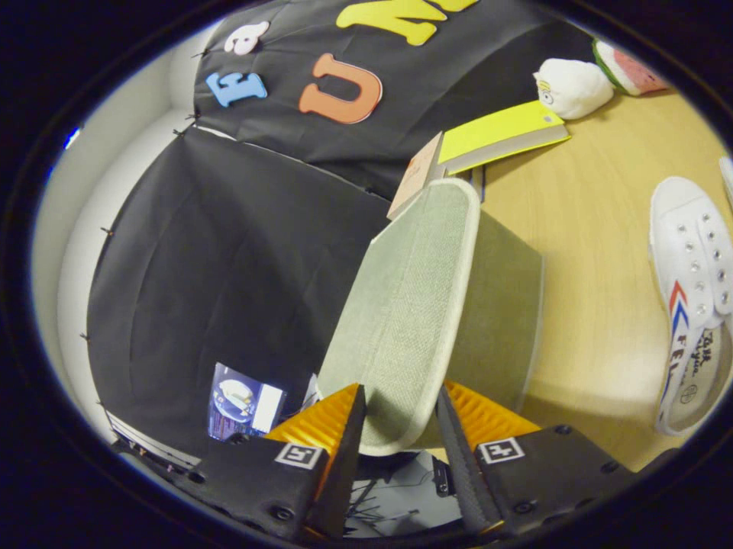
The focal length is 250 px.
So how far away from us is the tan table at (590, 228) in this picture?
Approximately 19.5 centimetres.
camera to the surface at (478, 402) distance pls
Approximately 9.4 centimetres.
For this image, determine the depth of the surface at (344, 181).
Approximately 104.3 centimetres.
the grey-green storage box lid at (407, 305) or the surface at (229, 372) nearer to camera
The grey-green storage box lid at (407, 305).
What's the z-distance of the surface at (336, 203) from the camera?
Approximately 101.9 centimetres.
What depth would a depth sensor at the camera report for the surface at (343, 249)?
Approximately 100.5 centimetres.
